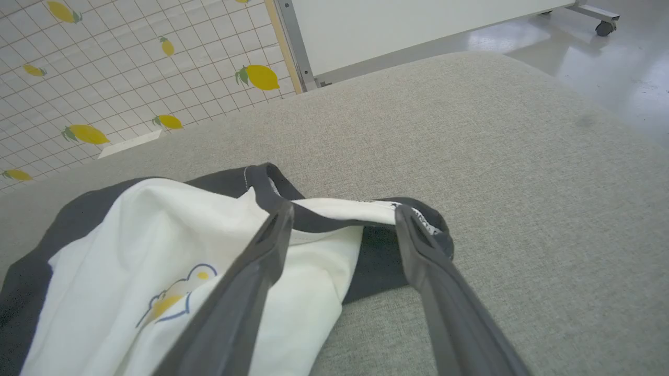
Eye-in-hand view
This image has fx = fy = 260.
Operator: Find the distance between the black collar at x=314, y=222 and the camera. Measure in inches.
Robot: 5.6
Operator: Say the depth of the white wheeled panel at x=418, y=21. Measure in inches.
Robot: 36.3
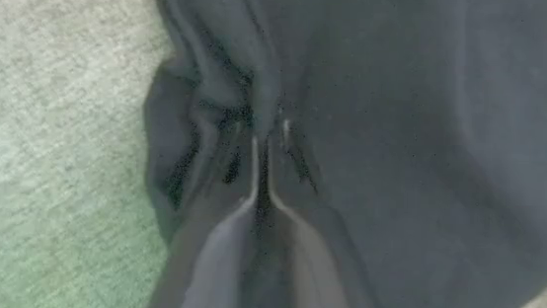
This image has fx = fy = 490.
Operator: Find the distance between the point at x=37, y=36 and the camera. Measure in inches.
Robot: 3.8
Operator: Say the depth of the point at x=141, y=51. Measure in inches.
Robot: 4.1
